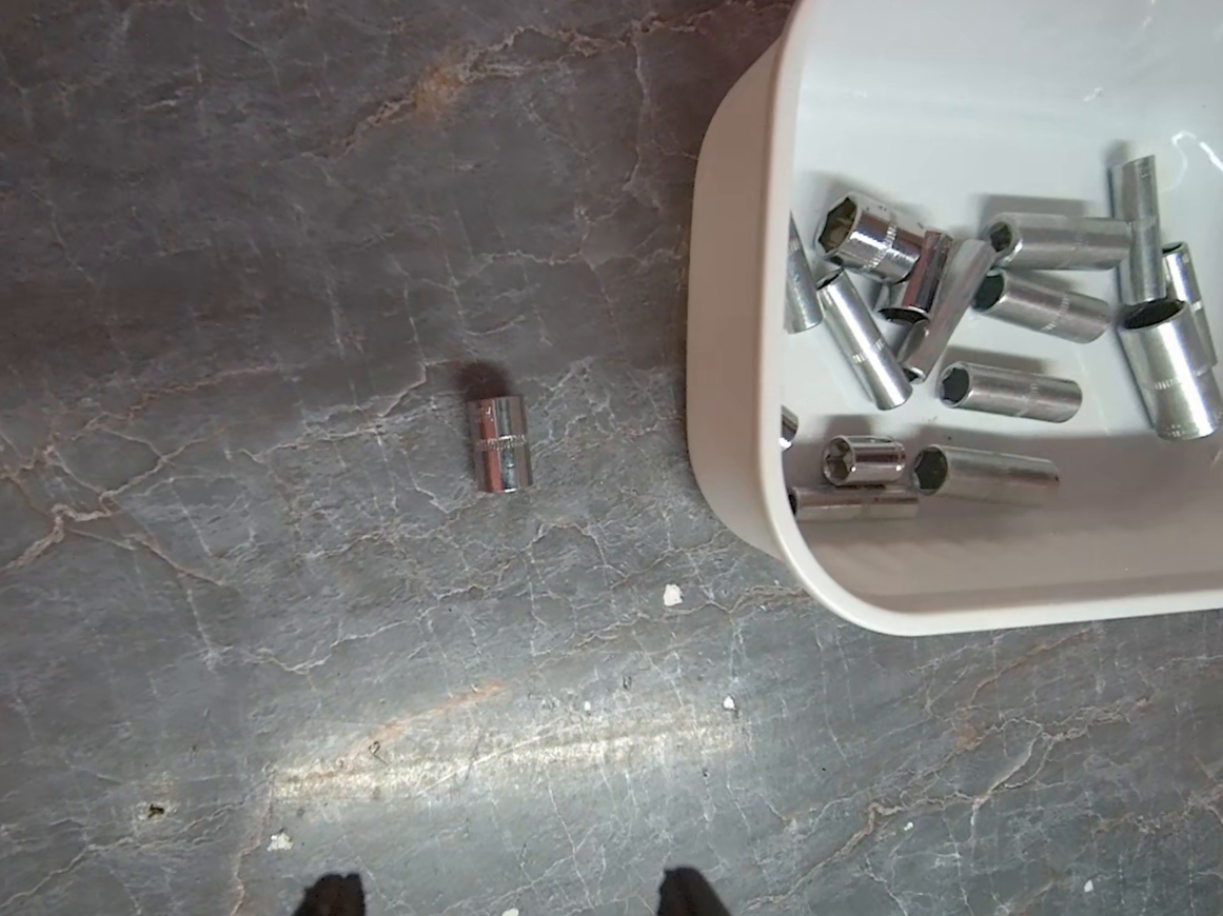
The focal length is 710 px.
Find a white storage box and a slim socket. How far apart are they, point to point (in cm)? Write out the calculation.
White storage box: pixel (1010, 42), depth ≈ 21.4 cm
Slim socket: pixel (982, 389), depth ≈ 24.2 cm
Offset in the image plane ≈ 9.4 cm
Depth offset = 24.2 - 21.4 = 2.8 cm
Total distance = √(offset in the image plane² + depth offset²) = √(9.4² + 2.8²) = 9.8 cm
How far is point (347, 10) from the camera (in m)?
0.195
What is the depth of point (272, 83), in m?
0.193
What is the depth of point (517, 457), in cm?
20.6
